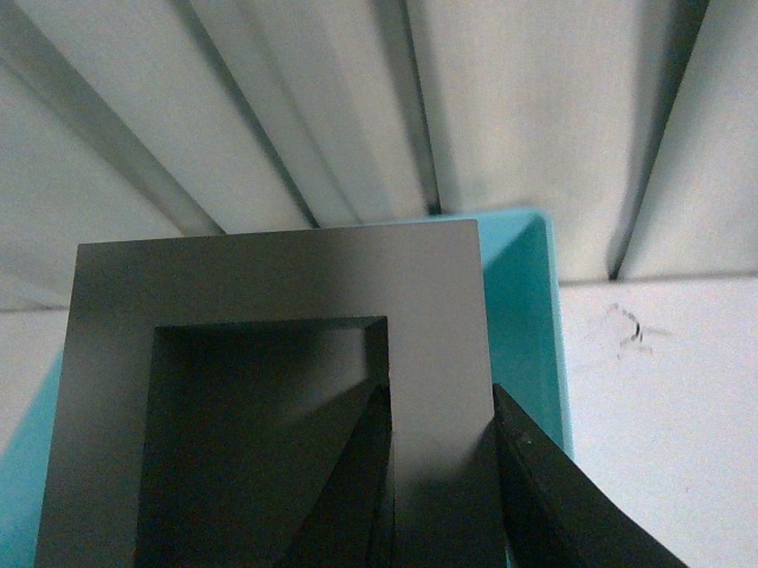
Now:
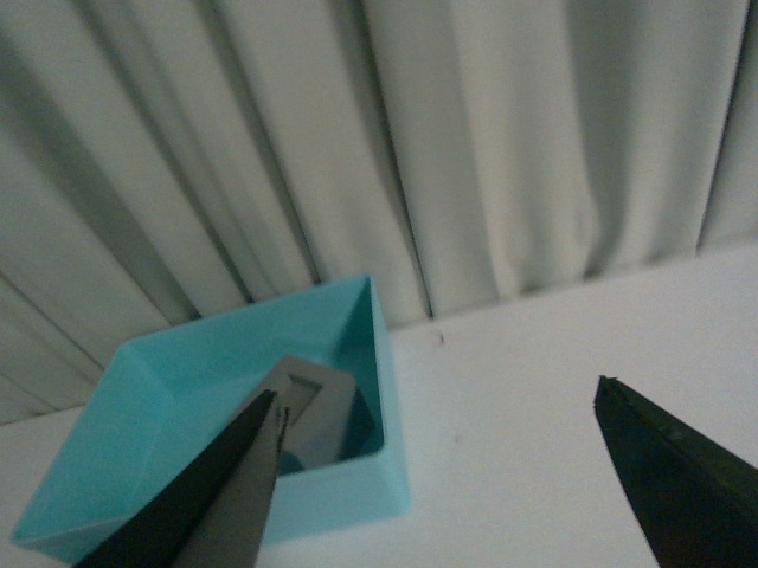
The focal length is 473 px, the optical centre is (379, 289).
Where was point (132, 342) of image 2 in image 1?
hidden
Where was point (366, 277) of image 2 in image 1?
[534, 216]
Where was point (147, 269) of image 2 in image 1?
[136, 156]
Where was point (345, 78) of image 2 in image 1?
out of view
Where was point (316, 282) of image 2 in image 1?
[434, 210]
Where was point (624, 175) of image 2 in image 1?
out of view
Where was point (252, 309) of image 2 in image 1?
hidden
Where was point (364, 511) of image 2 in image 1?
out of view
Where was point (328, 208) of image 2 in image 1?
[494, 72]
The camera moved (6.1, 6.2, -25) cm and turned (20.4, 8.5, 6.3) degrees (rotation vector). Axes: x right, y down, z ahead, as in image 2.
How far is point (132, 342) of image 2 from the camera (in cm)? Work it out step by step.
Same point in image 1: hidden, so can't triangulate
Estimated depth ≈ 54.5 cm
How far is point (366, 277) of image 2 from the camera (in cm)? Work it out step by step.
Same point in image 1: (534, 216)
Lens distortion: small
With the camera's turn undone = (534, 216) rotated by (-20.4, -8.5, -6.3) degrees = (460, 373)
Disparity in y = 373 − 277 = 96 px
Pixels from centre = 373 − 289 = 84 px
Depth = (focal length × move down − pixels from centre × move ahead) / disparity = (473 × 6.2 − 84 × (-25)) / 96 = (2932.6 − (-2100)) / 96 = 5032.6 / 96 = 52.4 cm
